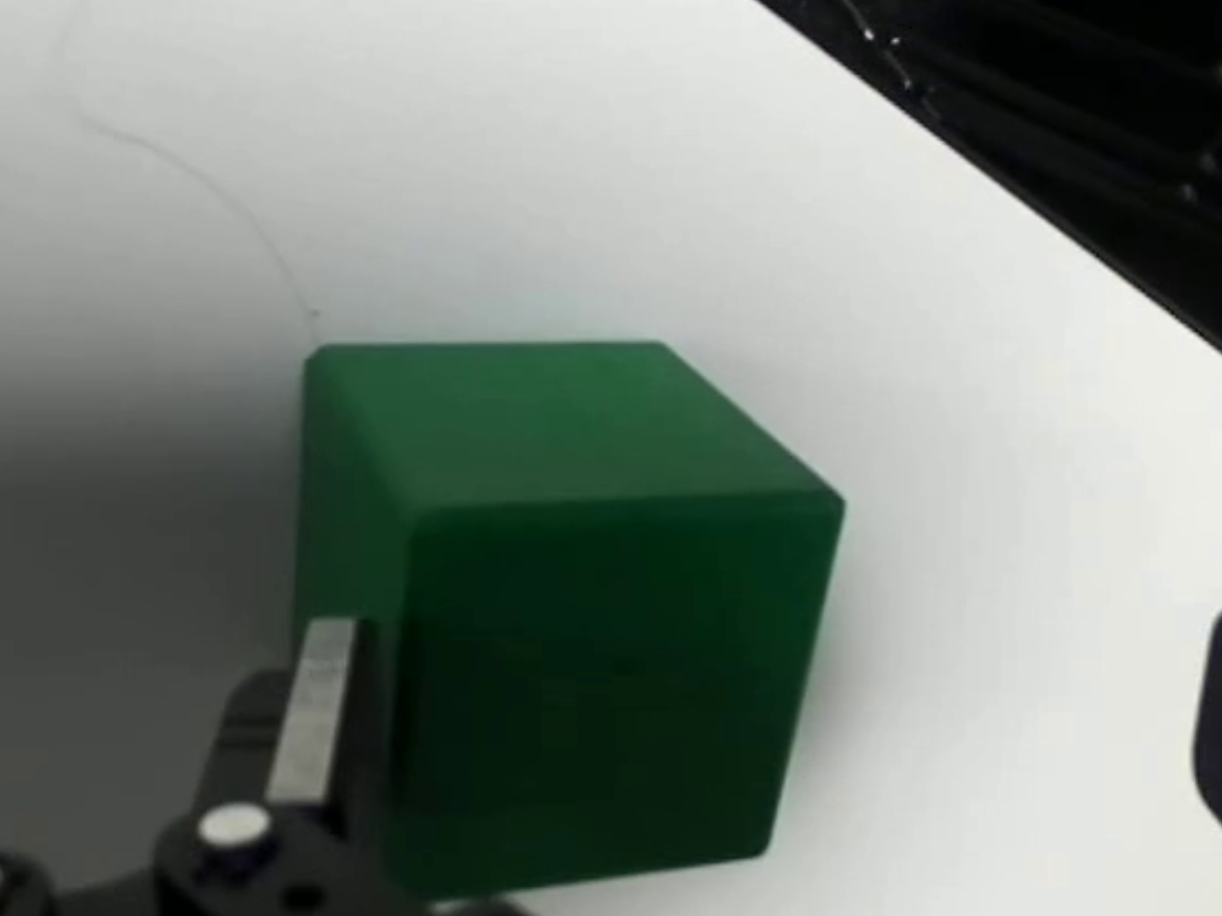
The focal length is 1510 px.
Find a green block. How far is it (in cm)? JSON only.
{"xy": [617, 683], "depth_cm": 16.7}
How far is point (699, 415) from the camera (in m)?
0.184
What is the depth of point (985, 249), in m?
0.221
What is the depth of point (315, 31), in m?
0.176
